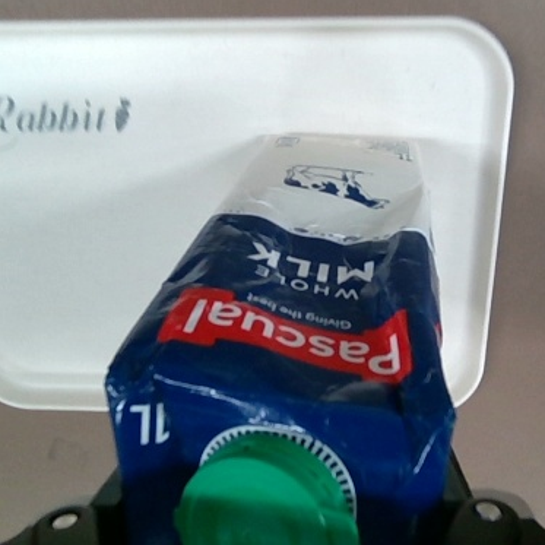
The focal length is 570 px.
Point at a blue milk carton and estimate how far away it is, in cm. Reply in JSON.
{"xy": [297, 374], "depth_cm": 11.1}
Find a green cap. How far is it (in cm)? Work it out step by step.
Location: (269, 522)
Edge pixels: (174, 512), (352, 512)
Size in the image = 352 - 174 = 178 px
True size ~ 3.3 cm
Distance = focal length * true size / size in the image = 570 * 3.3 / 178 = 10.6 cm
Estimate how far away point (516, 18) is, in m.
0.266
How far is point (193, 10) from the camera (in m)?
0.271
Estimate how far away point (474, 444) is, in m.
0.356
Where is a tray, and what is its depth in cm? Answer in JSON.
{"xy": [78, 228], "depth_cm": 30.8}
